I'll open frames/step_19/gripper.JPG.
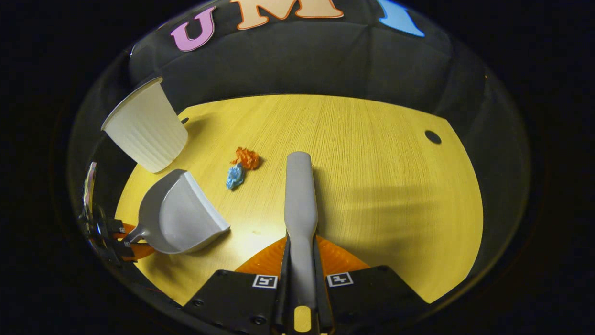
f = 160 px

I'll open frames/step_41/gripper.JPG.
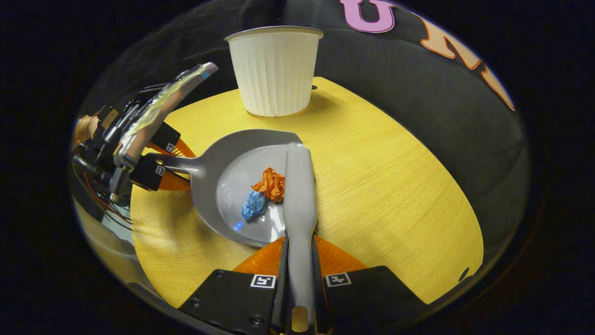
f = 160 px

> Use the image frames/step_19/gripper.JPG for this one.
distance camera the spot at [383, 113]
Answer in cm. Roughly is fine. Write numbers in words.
Thirty-eight centimetres.
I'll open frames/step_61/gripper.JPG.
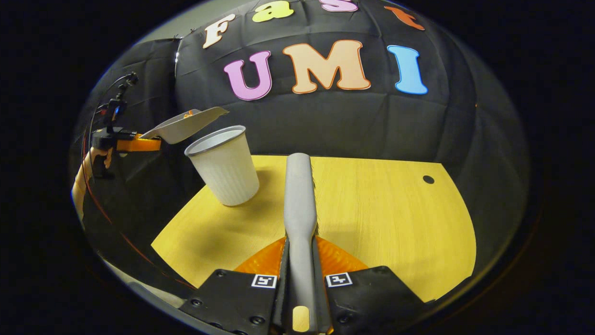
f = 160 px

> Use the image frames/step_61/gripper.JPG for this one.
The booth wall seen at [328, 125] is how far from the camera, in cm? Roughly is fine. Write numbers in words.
Seventy-one centimetres.
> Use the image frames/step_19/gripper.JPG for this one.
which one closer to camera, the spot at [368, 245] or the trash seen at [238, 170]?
The spot at [368, 245].
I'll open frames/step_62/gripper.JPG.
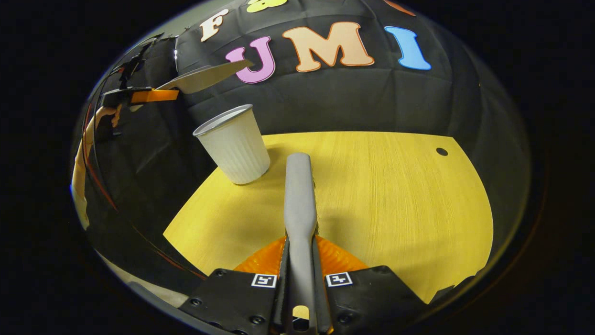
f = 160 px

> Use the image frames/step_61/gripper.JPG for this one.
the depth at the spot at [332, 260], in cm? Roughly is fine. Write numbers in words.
Nine centimetres.
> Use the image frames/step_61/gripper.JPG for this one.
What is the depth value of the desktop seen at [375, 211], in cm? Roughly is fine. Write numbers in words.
Forty centimetres.
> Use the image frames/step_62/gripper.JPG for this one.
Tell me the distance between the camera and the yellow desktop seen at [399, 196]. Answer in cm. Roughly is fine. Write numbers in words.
Thirty-two centimetres.
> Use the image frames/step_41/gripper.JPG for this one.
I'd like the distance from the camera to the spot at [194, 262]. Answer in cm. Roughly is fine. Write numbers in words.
Fifteen centimetres.
